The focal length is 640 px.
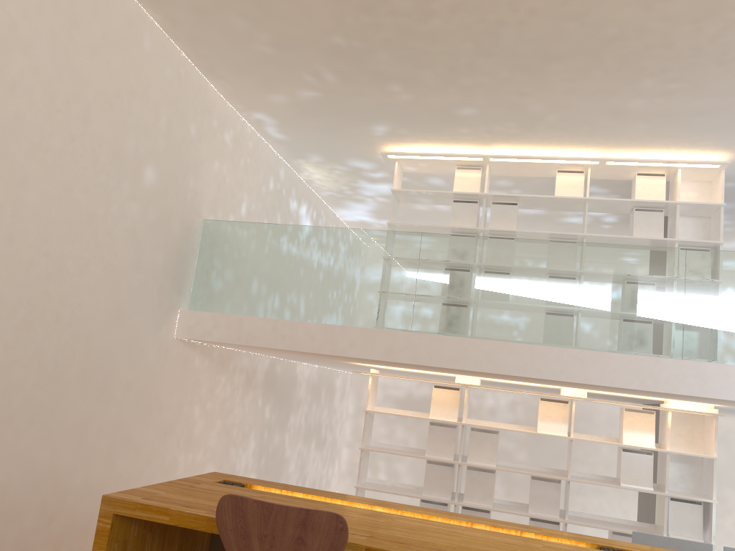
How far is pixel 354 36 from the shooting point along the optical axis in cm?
432

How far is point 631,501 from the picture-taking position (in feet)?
28.8

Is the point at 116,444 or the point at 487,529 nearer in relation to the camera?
the point at 487,529

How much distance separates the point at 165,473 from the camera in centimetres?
498

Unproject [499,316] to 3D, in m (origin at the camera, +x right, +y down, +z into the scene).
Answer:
(0.93, 0.29, 4.52)

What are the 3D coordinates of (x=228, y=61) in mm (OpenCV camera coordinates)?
(-1054, -1625, 4829)

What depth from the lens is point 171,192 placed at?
4.77 meters

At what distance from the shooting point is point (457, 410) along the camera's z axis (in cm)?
559

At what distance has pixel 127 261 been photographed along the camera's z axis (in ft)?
14.2

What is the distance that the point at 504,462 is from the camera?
565 centimetres

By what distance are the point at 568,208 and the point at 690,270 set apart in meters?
1.74

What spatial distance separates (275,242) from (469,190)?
1990 millimetres

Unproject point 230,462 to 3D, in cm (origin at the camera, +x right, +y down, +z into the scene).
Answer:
(-131, 179, 610)

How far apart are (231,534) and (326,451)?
7.55 metres

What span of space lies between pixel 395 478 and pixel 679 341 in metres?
6.19

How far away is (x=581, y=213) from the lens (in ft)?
24.0

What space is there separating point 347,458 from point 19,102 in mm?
7618

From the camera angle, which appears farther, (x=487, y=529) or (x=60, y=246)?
(x=60, y=246)

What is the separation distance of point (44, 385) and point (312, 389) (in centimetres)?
483

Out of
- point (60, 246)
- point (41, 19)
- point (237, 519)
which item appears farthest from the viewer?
point (60, 246)

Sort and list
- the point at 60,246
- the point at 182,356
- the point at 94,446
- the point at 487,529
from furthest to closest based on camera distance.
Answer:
the point at 182,356 → the point at 94,446 → the point at 60,246 → the point at 487,529

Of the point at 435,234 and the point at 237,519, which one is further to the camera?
the point at 435,234

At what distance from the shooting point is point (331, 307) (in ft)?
15.8
